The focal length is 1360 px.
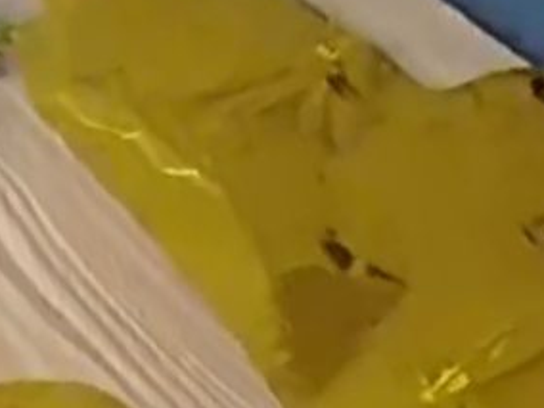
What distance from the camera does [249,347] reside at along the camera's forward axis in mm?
455

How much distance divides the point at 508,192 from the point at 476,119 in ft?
0.14

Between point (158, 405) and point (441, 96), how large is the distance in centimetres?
20.2

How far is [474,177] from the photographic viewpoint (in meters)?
0.54

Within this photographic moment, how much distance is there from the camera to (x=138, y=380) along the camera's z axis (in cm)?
44.6

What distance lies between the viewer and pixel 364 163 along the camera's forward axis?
1.769 feet

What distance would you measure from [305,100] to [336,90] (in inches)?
0.60

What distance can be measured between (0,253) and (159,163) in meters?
0.07

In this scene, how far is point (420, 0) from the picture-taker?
620mm

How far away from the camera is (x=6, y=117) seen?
0.53 metres

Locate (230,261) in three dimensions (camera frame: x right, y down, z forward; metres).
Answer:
(-0.015, 0.020, 0.480)

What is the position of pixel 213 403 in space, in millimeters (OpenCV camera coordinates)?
(-19, 65, 440)

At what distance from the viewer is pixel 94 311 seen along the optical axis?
1.520 ft

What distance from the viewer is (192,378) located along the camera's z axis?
447 mm

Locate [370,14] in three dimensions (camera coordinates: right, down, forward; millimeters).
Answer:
(43, -84, 612)

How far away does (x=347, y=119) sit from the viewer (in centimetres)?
55.0
